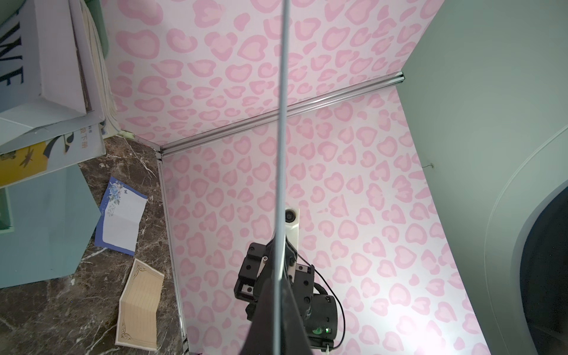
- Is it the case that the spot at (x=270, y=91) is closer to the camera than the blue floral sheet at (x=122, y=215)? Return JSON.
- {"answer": false}
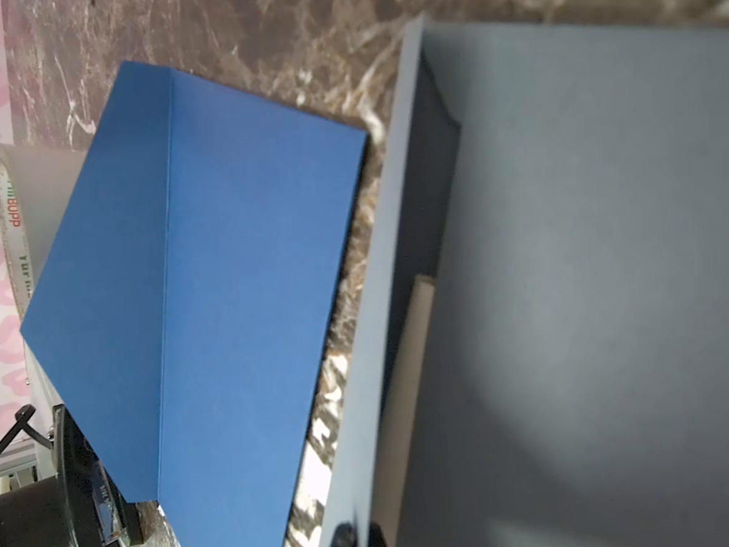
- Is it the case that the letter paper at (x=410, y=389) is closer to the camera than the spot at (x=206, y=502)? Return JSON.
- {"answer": true}
